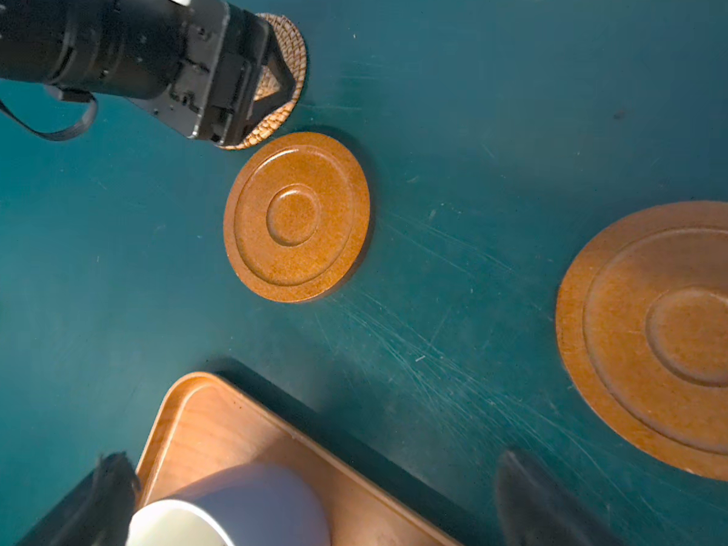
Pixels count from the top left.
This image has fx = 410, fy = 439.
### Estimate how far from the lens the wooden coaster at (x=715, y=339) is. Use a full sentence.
The z-distance from the camera to the wooden coaster at (x=715, y=339) is 205 millimeters.

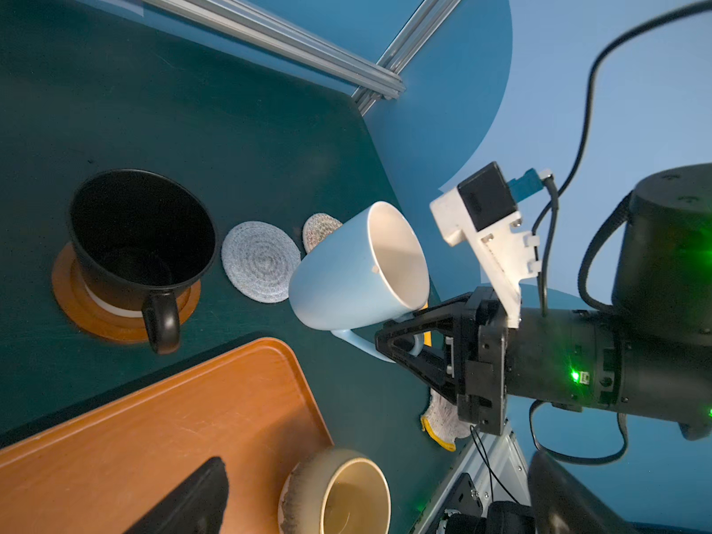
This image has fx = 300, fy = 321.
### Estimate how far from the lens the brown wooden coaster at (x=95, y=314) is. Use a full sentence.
The z-distance from the camera to the brown wooden coaster at (x=95, y=314) is 266 millimeters.

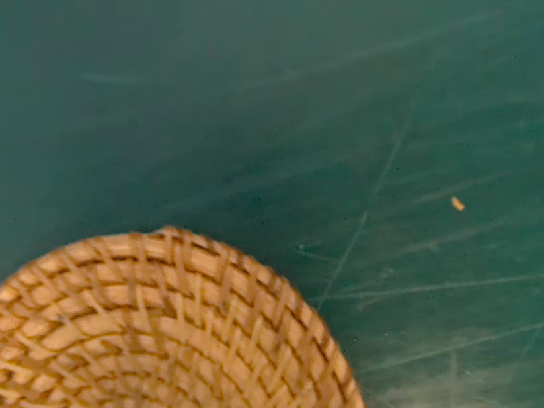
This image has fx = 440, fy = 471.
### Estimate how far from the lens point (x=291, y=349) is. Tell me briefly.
The z-distance from the camera to point (x=291, y=349) is 87 millimeters.

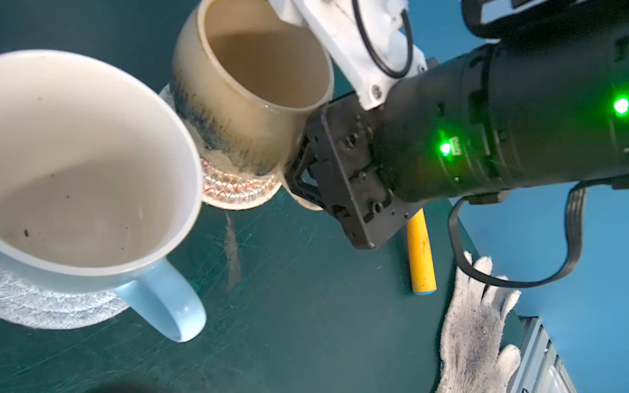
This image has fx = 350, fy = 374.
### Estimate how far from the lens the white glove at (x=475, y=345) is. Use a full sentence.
The z-distance from the camera to the white glove at (x=475, y=345) is 380 millimeters.

